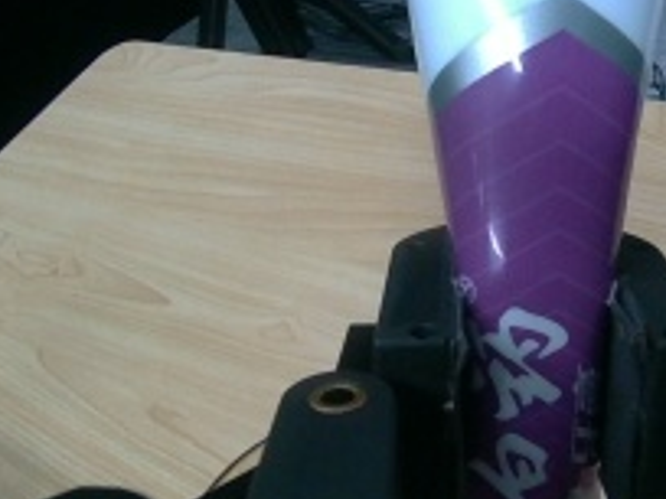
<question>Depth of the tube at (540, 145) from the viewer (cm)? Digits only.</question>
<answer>7.7</answer>
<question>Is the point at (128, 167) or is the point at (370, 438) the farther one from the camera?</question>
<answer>point at (128, 167)</answer>
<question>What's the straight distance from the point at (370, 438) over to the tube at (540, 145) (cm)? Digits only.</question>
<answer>3.7</answer>
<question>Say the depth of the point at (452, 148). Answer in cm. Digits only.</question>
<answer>8.3</answer>
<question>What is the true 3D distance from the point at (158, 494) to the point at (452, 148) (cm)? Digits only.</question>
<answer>28.4</answer>
